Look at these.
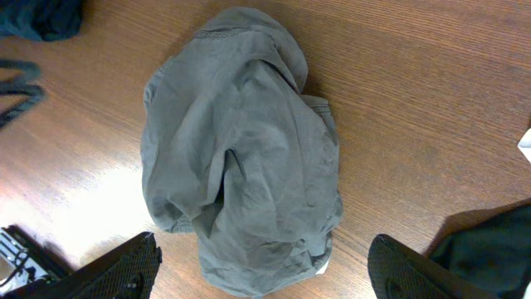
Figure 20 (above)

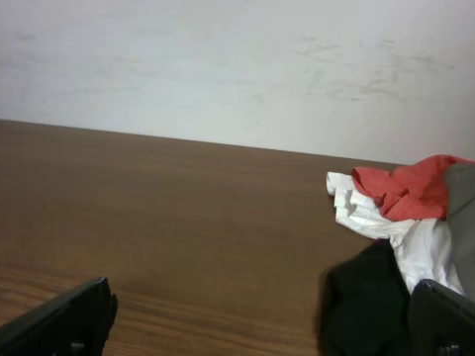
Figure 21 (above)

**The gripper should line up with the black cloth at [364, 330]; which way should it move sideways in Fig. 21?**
Right.

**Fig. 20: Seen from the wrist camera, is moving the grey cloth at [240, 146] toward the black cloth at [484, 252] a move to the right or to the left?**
Right.

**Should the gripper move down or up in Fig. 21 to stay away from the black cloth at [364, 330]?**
Up.

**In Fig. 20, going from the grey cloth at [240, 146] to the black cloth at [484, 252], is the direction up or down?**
Down.

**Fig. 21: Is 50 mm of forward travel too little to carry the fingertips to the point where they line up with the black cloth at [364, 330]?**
Yes.

